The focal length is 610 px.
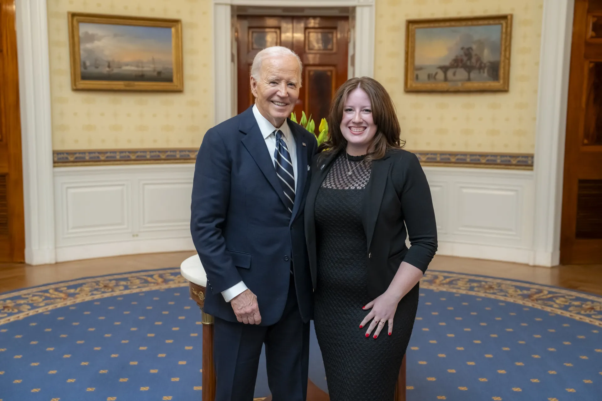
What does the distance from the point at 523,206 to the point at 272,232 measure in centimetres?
473

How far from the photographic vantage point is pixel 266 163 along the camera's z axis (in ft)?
7.12

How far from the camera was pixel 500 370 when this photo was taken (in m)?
3.56

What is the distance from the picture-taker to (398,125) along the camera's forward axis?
216 centimetres

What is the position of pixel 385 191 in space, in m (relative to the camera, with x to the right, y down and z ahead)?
(0.29, -0.03, 2.11)

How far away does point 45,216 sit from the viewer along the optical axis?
604cm

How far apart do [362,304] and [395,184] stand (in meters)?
0.45

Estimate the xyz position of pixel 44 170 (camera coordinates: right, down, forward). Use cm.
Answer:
(-252, -29, 597)

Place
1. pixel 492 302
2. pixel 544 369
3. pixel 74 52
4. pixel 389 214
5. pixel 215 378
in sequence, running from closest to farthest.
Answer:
pixel 389 214
pixel 215 378
pixel 544 369
pixel 492 302
pixel 74 52

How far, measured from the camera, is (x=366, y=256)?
2.14 metres

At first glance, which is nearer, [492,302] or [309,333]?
[309,333]

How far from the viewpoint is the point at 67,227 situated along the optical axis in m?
6.20

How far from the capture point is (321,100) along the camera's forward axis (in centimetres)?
691

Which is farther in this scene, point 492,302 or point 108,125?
point 108,125

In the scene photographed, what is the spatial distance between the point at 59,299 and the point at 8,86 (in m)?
2.36

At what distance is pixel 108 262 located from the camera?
20.2 ft

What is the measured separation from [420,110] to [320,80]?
3.86 ft

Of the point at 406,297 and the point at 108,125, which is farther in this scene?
the point at 108,125

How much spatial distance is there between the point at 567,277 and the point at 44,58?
5.40 m

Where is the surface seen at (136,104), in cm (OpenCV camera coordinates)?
(-173, -101, 641)

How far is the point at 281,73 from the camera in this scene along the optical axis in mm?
2117

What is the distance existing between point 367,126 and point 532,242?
4632mm

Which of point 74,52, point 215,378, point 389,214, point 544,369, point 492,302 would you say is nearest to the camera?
point 389,214
